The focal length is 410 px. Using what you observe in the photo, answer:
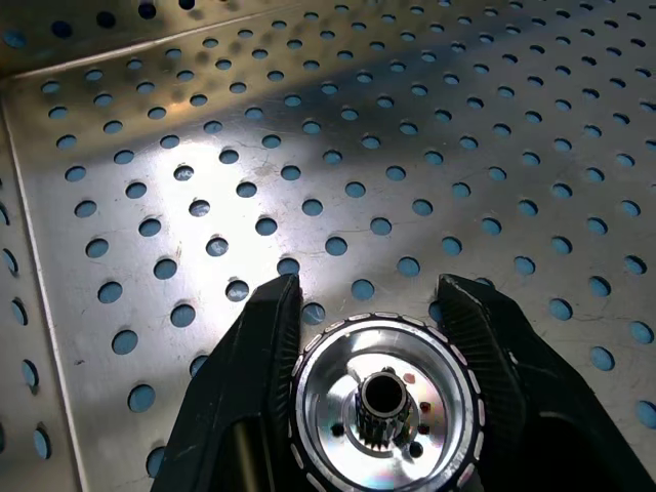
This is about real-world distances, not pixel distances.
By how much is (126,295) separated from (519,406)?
0.097 metres

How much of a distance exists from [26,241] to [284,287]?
7.9 cm

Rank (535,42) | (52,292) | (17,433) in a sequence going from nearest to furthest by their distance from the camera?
1. (17,433)
2. (52,292)
3. (535,42)

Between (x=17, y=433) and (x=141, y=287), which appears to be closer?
(x=17, y=433)

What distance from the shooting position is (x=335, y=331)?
8.9 centimetres

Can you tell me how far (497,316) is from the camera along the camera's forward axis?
79 millimetres

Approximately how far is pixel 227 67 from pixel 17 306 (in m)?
0.112

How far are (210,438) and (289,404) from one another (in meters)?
0.025

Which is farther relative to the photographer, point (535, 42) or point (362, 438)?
point (535, 42)

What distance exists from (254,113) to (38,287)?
88mm

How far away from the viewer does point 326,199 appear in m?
0.128

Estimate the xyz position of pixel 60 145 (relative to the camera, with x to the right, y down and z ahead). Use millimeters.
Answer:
(-87, -34, 134)

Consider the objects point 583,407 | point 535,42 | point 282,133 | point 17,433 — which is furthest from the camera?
point 535,42

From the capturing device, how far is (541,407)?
2.36 inches

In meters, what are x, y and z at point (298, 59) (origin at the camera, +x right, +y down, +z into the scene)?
(-0.008, -0.075, 0.161)

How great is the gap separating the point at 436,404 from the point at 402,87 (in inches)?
4.72

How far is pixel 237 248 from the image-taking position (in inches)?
4.64

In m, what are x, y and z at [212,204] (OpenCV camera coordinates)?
(-0.033, -0.013, 0.125)

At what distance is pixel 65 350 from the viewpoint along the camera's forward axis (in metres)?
0.101

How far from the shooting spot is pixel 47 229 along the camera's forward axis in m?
0.118

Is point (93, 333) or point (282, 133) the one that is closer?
point (93, 333)

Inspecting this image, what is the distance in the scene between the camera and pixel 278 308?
8.5 centimetres

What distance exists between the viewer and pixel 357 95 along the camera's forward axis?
152 mm
